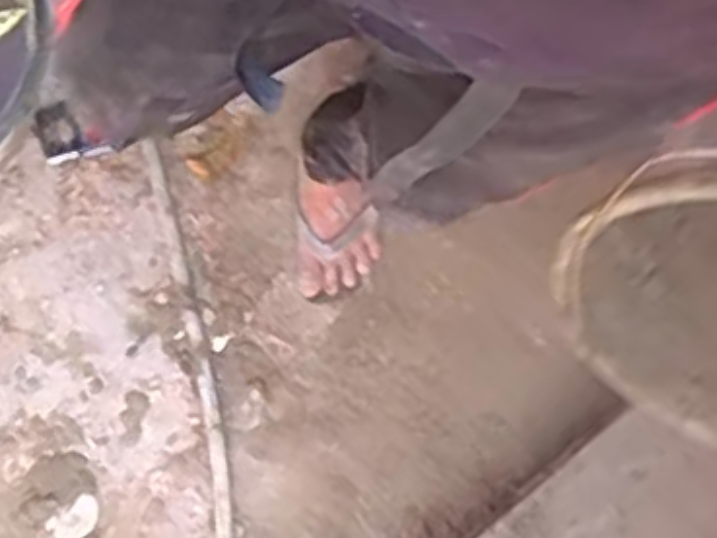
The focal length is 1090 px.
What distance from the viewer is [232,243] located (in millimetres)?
1335

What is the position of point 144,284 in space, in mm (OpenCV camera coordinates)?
(-264, 20, 1319)

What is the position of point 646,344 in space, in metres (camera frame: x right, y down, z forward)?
(0.222, 0.057, 0.950)

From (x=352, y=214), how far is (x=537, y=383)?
0.294 m

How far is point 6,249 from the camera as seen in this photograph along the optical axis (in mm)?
1290

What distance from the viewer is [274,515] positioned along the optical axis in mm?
1328

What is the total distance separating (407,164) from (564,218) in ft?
2.398

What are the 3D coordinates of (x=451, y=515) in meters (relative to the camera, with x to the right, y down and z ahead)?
(0.097, 0.281, 1.347)

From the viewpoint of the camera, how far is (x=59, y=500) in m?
1.297

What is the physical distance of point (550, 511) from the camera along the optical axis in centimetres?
129.0

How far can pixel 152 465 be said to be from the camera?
1.318m

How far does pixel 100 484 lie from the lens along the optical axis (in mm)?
1308

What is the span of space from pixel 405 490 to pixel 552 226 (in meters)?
0.359

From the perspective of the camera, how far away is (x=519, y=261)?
4.514 ft

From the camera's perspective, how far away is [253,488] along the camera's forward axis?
132.7cm

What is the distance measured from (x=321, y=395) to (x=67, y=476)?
32.1 centimetres
